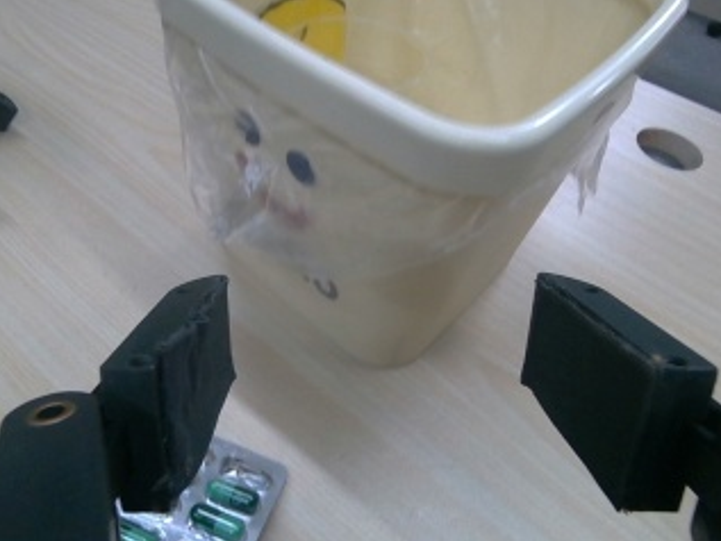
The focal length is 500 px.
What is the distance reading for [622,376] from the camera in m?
0.075

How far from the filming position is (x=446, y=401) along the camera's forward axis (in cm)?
24.0

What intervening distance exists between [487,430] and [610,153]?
9.70 inches

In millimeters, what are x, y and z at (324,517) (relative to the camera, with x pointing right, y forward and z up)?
(-15, 202, -102)

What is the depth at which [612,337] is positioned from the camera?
0.252 feet

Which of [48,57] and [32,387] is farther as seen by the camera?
[48,57]

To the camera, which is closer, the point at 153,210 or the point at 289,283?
the point at 289,283

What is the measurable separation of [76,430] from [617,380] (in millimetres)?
75

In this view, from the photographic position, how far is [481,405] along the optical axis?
0.241 metres

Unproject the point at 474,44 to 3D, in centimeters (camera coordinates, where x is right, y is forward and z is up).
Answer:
(6.0, 26.4, 12.0)

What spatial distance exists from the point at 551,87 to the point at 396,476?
0.199 metres

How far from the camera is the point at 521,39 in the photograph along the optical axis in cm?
24.6

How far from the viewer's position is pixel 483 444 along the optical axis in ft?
0.753

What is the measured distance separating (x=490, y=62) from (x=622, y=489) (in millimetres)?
239

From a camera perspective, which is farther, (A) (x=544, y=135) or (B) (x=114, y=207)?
(B) (x=114, y=207)

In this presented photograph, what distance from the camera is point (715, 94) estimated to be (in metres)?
1.676

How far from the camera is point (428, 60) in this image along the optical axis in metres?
0.287

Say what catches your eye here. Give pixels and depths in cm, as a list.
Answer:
- bin [421, 192]: 13.7 cm
- pack [210, 510]: 19.4 cm
